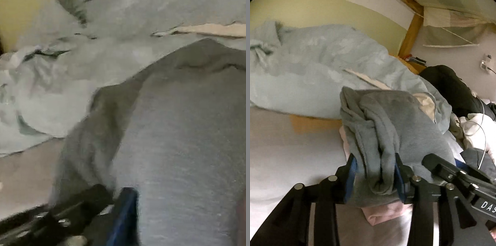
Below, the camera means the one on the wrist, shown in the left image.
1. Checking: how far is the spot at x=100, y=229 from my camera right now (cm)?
Around 8.4 cm.
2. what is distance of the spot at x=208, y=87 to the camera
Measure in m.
The spot at x=208, y=87 sits about 0.123 m away.
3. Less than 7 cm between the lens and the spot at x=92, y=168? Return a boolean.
false
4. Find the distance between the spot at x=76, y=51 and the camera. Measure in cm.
Estimated at 50.5 cm.
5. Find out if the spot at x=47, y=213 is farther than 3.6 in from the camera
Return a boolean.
true
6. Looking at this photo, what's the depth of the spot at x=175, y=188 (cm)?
The spot at x=175, y=188 sits about 9.9 cm away.
